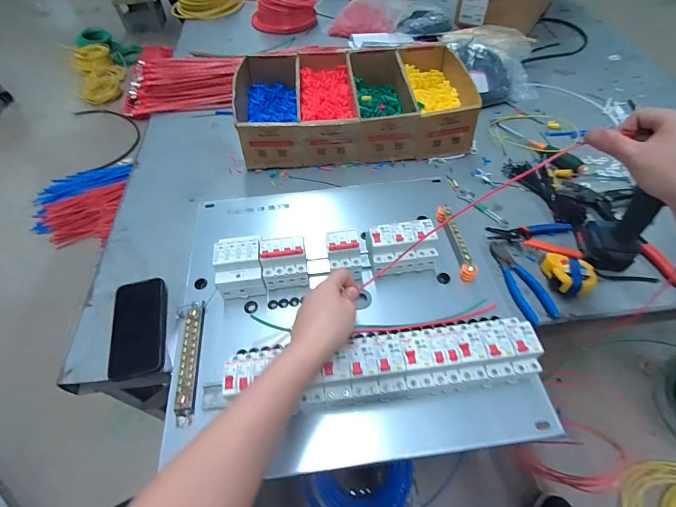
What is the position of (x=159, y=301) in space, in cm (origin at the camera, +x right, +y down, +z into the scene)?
(-30.5, 8.3, 60.8)

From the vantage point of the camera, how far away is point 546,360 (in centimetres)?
99.9

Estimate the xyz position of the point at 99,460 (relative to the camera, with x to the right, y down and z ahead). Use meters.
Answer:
(-0.725, 0.629, 1.081)

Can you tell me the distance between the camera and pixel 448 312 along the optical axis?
0.610m

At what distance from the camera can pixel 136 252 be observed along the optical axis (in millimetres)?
680

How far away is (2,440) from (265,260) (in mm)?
1024

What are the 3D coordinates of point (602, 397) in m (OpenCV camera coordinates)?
(0.676, 0.370, 0.911)

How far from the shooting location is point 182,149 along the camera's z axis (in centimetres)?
86.4

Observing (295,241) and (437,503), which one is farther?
(437,503)

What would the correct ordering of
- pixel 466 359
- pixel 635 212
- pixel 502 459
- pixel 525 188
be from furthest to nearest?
pixel 502 459
pixel 525 188
pixel 635 212
pixel 466 359

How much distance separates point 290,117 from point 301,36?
0.614 m

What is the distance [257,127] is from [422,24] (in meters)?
0.858

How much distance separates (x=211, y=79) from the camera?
41.67 inches

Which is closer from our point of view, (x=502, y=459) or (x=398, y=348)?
(x=398, y=348)

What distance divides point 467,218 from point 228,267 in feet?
1.510

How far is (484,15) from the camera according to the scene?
1209 mm

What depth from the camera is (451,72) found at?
0.932m

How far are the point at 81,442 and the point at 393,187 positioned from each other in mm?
1177

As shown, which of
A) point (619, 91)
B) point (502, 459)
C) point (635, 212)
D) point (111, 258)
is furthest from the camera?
point (619, 91)

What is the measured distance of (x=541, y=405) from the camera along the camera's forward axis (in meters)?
0.488

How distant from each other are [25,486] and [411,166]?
52.69 inches

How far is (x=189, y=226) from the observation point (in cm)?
70.8

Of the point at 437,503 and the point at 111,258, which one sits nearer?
the point at 111,258
